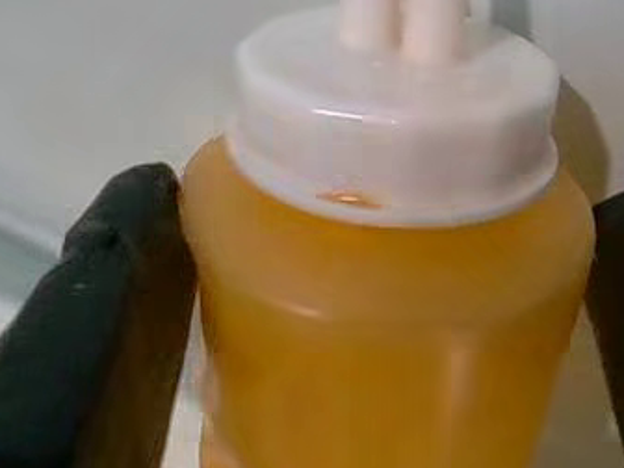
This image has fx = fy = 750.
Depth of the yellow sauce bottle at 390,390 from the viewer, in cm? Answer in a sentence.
In camera coordinates, the yellow sauce bottle at 390,390 has a depth of 7.2 centimetres.

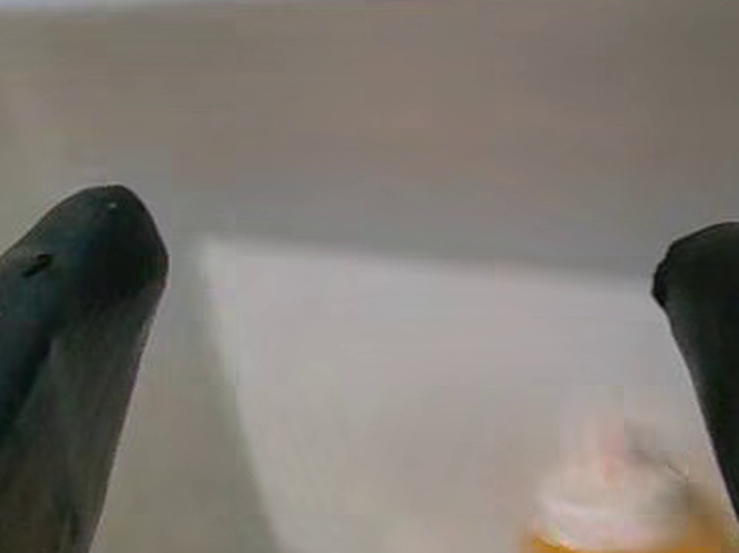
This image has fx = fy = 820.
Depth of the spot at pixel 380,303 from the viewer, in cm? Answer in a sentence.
In camera coordinates, the spot at pixel 380,303 has a depth of 20.0 centimetres.

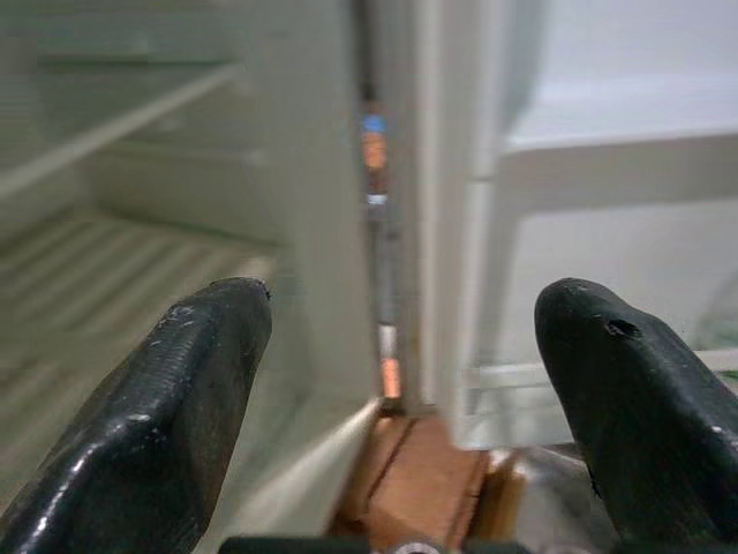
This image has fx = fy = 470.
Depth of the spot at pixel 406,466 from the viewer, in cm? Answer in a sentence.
In camera coordinates, the spot at pixel 406,466 has a depth of 59.0 centimetres.

